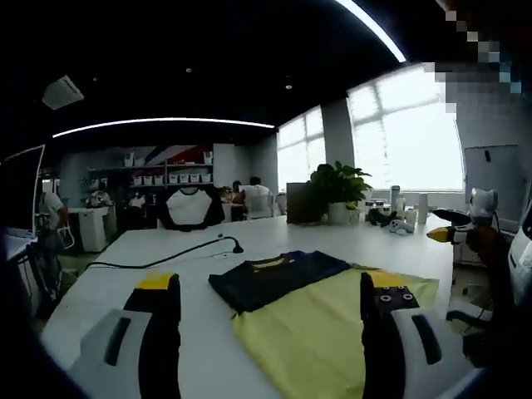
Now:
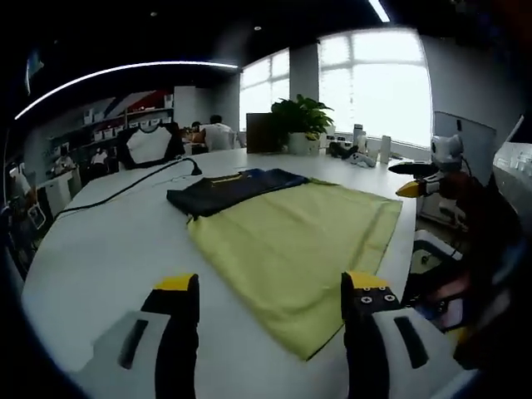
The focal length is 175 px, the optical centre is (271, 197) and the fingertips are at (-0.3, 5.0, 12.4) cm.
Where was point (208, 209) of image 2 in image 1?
[252, 304]
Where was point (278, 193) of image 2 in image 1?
[321, 285]
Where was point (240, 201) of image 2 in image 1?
[284, 294]
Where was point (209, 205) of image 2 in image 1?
[252, 300]
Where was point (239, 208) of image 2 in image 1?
[283, 302]
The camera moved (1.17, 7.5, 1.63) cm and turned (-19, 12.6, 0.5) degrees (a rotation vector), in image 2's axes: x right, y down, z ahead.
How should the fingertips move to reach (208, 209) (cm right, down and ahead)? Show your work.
In image 1: (252, 304)
Lens distortion: too large to triangulate
Depth ≈ 27.9 cm
Right of the camera ≈ -10.6 cm
Down from the camera ≈ 1.9 cm
From the fingertips = (right, down, depth) − fingertips = (-10.6, 1.9, 27.9) − (-0.3, 5.0, 12.4) = (-10.3, -3.1, 15.5) cm
Between the fingers? no
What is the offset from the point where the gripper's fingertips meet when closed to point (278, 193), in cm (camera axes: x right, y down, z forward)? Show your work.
In image 1: (321, 285)
Lens distortion: too large to triangulate
Depth ≈ 37.3 cm
Right of the camera = (x − centre x) × depth / focal length = (278 − 271) × 37.3 / 175 = 1.5 cm
Down from the camera = (y − centre y) × depth / focal length = (193 − 197) × 37.3 / 175 = -0.9 cm
From the fingertips = (right, down, depth) − fingertips = (1.5, -0.9, 37.3) − (-0.3, 5.0, 12.4) = (1.8, -5.9, 24.9) cm
Between the fingers? no
